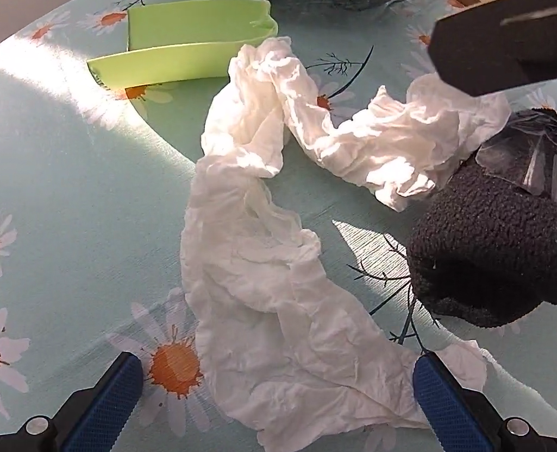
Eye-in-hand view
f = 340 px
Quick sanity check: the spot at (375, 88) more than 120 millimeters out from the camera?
Yep.
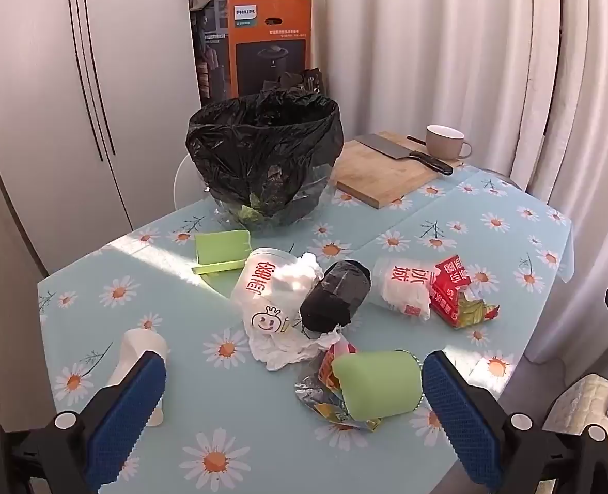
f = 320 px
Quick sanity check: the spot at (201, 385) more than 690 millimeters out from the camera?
Nope.
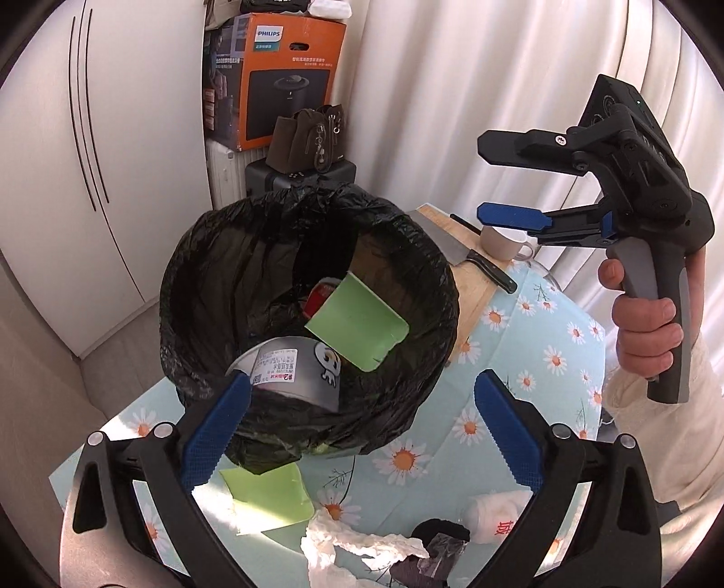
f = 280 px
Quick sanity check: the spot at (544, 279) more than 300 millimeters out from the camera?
Yep.
